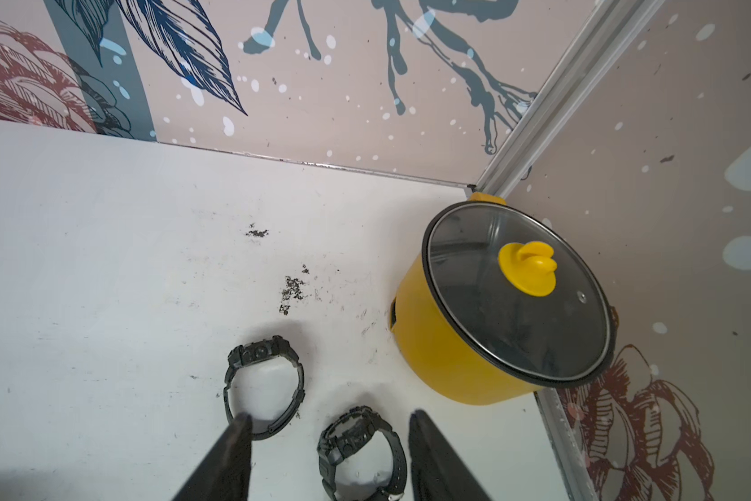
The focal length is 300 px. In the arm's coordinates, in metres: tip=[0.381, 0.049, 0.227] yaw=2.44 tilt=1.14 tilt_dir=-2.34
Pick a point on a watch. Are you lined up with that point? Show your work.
Watch: at (341, 445)
Spot straight below the gripper: (294, 478)
Gap right in the image ≈ 0.034 m
Gap up in the image ≈ 0.018 m
Image right, in the arm's axes = (cos(yaw), sin(yaw)) = (cos(2.44), sin(2.44)) = (-0.764, 0.645)
Image up, in the arm's axes = (-sin(yaw), cos(yaw)) = (-0.645, -0.764)
Move = gap right * image right + gap up * image up = 0.034 * (-0.764, 0.645) + 0.018 * (-0.645, -0.764) = (-0.038, 0.008) m
Goal = tip + move = (0.381, 0.049) + (-0.038, 0.008) = (0.343, 0.057) m
Length of the move = sqrt((-0.038)^2 + 0.008^2) = 0.039 m
Lined up (within 0.02 m)? 0.039 >= 0.02, so no
